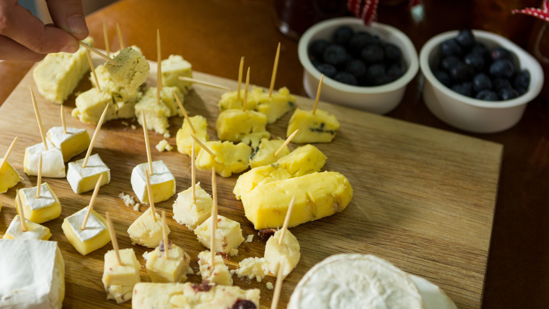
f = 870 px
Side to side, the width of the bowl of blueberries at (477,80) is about ninety-one millimetres.
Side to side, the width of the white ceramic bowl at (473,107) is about eighty-five millimetres.
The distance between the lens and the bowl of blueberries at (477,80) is six hundred forty-five millimetres.
